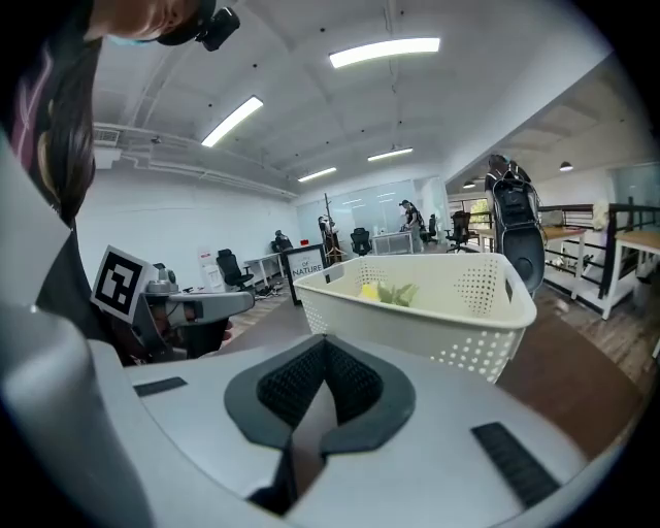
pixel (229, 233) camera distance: 3.5 metres
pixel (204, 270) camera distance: 2.7 metres
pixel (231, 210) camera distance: 3.6 metres
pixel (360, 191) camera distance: 4.9 metres
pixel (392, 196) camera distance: 4.5 metres
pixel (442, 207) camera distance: 3.9 metres
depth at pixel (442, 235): 4.1 metres
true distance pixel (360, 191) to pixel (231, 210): 3.9 metres
